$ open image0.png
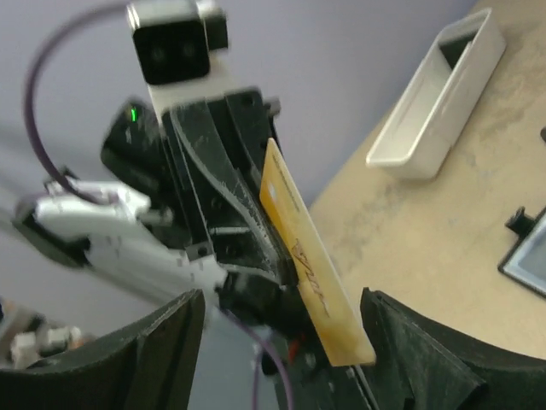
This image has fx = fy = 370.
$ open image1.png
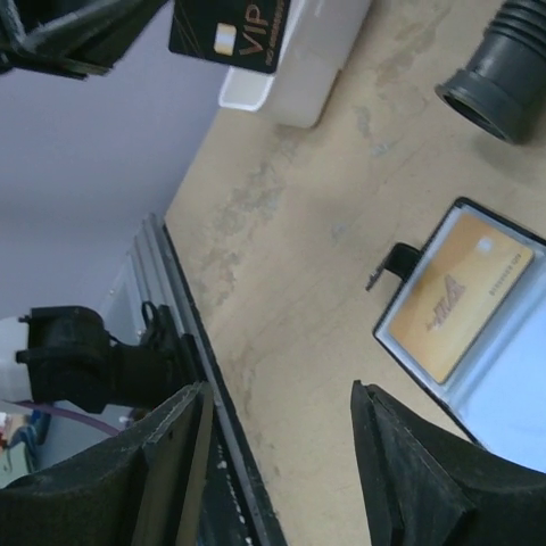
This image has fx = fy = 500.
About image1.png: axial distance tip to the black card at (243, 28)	15 cm
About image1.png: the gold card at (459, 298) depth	27 cm
